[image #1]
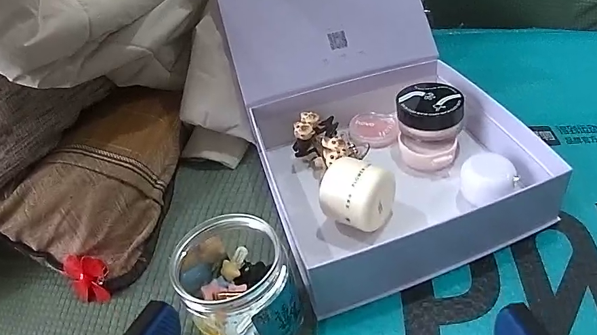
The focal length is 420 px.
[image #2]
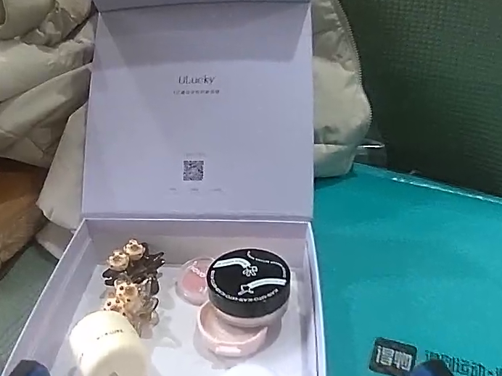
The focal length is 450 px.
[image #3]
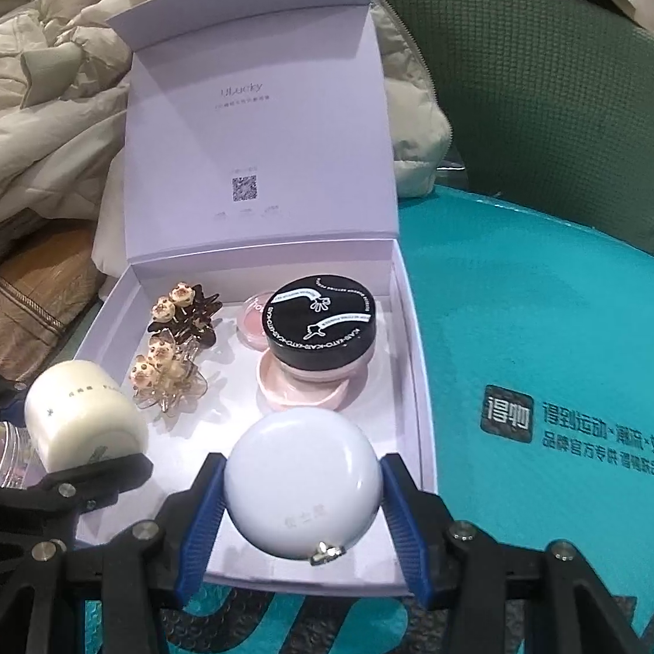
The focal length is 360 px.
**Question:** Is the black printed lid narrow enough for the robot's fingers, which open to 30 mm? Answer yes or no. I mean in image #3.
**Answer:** No

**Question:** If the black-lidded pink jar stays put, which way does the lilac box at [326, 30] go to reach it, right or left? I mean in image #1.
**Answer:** Right

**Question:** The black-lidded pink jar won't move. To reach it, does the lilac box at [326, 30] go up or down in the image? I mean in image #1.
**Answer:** Down

